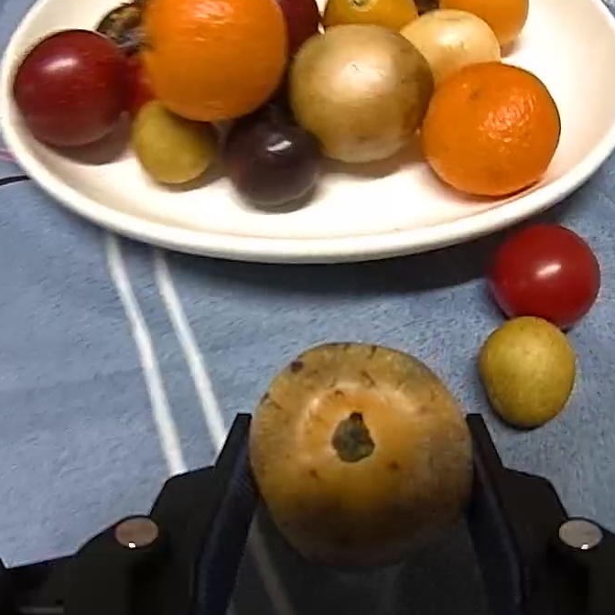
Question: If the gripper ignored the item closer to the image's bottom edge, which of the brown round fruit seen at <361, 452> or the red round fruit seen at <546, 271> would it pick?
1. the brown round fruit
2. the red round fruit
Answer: 2

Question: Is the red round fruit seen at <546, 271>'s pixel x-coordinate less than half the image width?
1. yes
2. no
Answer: 2

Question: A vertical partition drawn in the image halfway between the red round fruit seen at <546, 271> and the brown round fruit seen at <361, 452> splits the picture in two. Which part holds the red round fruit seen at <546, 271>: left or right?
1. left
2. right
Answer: 2

